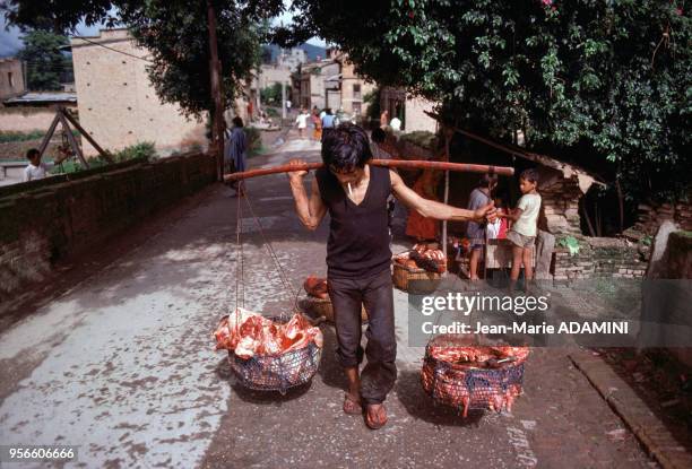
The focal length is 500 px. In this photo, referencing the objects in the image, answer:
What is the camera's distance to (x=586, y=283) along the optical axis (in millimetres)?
7102

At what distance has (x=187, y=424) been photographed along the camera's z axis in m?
3.77

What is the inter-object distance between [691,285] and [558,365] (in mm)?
1366

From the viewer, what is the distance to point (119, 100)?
27.2m

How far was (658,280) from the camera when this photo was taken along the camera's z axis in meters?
4.86

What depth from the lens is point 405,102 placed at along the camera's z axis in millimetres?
23219

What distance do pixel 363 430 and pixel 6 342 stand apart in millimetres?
3864

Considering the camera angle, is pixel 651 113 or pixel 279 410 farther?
pixel 651 113

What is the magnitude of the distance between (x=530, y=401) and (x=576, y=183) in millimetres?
3959

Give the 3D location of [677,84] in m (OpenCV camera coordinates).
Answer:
(4.26, -1.93, 6.45)

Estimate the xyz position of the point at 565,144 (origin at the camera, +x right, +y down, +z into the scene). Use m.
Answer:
(2.92, -1.20, 6.68)

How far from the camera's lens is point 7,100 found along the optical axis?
36.2 metres

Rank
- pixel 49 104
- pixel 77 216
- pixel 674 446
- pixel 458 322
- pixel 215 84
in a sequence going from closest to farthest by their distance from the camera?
pixel 674 446 → pixel 458 322 → pixel 77 216 → pixel 215 84 → pixel 49 104

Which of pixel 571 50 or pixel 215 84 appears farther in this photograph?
pixel 215 84

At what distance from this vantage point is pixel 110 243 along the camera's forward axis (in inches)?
357

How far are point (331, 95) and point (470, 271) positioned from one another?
48971 mm

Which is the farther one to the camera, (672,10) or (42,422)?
(672,10)

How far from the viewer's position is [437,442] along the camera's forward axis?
11.8ft

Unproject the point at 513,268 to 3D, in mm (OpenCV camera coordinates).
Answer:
(2109, 426, 6309)

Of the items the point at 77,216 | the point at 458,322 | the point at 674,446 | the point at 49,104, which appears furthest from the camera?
the point at 49,104

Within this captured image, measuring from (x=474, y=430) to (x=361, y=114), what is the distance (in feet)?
118

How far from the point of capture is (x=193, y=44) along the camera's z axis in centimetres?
1627

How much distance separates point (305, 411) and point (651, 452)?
2488 mm
